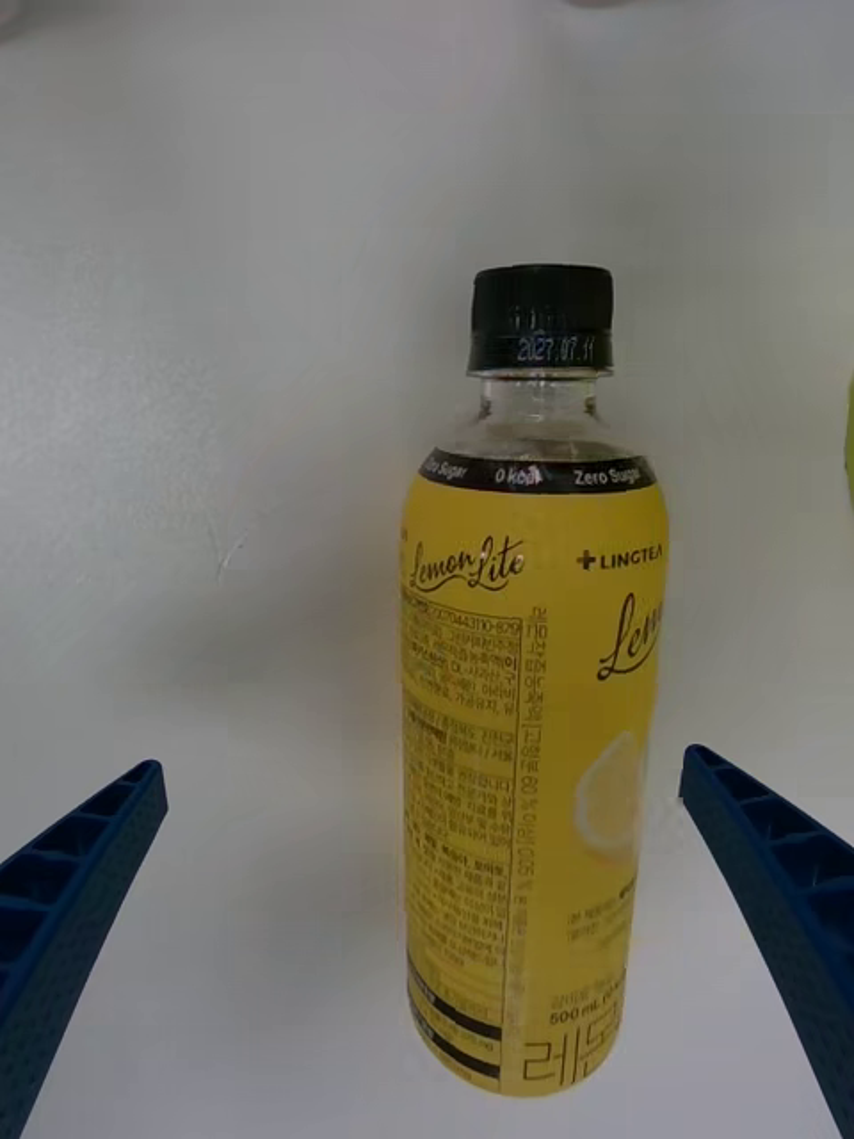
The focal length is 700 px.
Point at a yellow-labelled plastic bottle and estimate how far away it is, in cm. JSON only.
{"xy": [532, 575], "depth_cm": 13.9}
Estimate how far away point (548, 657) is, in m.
0.14
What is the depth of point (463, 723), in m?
0.15
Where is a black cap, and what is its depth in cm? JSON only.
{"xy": [543, 317], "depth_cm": 14.2}
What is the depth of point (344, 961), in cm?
23.5
